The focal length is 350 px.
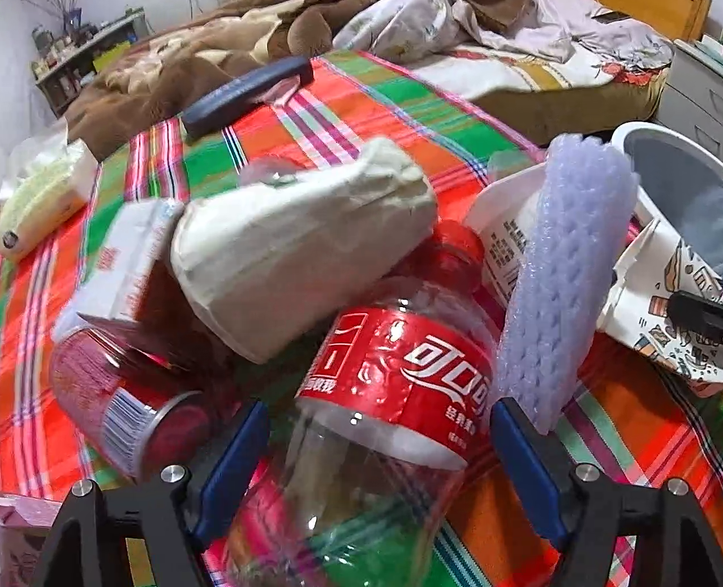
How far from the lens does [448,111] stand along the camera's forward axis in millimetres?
267

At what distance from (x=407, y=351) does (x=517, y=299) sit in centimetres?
4.0

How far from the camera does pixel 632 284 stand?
0.141m

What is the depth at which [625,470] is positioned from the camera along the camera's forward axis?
0.108 meters

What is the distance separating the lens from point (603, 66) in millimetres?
624

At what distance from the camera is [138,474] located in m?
0.093

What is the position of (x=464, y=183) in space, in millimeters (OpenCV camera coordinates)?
(66, -72, 211)

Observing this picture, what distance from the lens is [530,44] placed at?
2.117 ft

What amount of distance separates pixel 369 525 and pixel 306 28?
0.635 meters

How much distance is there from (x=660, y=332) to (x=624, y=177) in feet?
0.317

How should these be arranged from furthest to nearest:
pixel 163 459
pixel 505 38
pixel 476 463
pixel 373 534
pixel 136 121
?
pixel 505 38, pixel 136 121, pixel 476 463, pixel 163 459, pixel 373 534

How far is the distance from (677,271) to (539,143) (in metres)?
0.667

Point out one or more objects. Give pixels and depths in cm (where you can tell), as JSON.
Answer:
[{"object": "beige paper bag", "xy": [296, 246]}, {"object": "clear cola bottle", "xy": [397, 382]}, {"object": "plaid tablecloth", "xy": [641, 450], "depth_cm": 11.0}, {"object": "red can", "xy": [120, 393], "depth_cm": 10.4}, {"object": "white carton", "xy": [132, 258]}]

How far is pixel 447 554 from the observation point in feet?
0.344

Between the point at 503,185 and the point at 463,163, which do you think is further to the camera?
the point at 463,163

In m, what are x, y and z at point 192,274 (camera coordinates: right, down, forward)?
(-0.050, -0.006, 0.094)

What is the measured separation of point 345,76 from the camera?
327 mm

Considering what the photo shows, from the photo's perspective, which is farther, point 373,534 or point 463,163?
point 463,163
